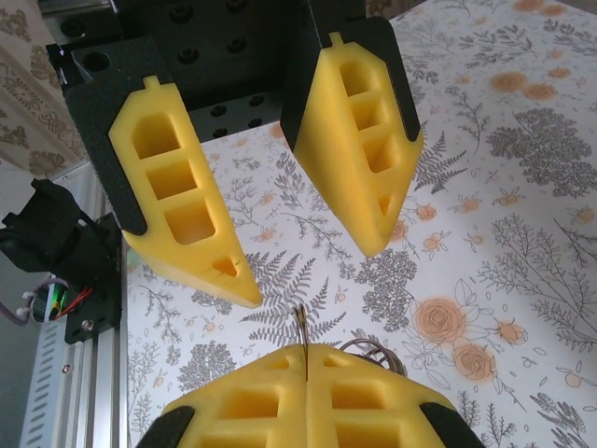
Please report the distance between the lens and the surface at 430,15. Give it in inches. 23.7 inches
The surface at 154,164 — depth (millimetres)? 90 millimetres
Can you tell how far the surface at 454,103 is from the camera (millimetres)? 463 millimetres
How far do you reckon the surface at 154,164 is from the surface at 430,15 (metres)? 0.662 metres
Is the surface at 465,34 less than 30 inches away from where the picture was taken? yep
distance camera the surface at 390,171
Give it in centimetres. 11.1 centimetres
